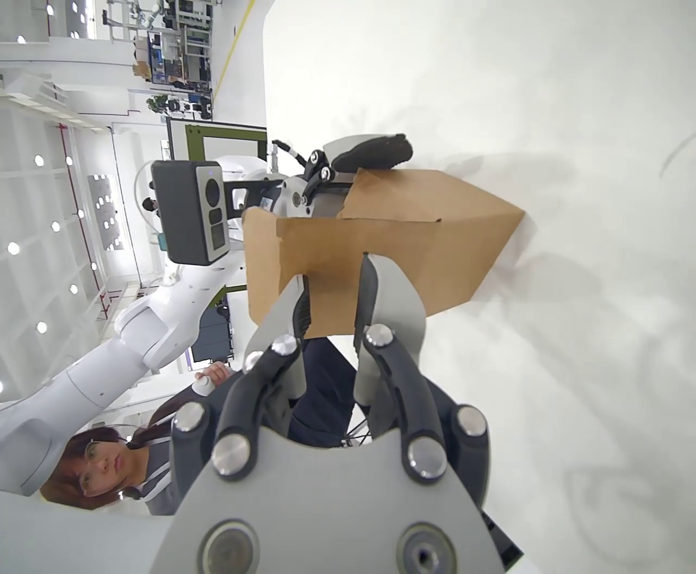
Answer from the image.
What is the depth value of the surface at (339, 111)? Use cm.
about 33.0 cm

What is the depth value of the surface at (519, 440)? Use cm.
about 18.7 cm

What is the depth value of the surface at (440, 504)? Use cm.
about 4.8 cm

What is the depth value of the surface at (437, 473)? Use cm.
about 5.1 cm

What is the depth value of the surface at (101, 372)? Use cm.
about 37.7 cm

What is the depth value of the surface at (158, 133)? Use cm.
about 518.1 cm

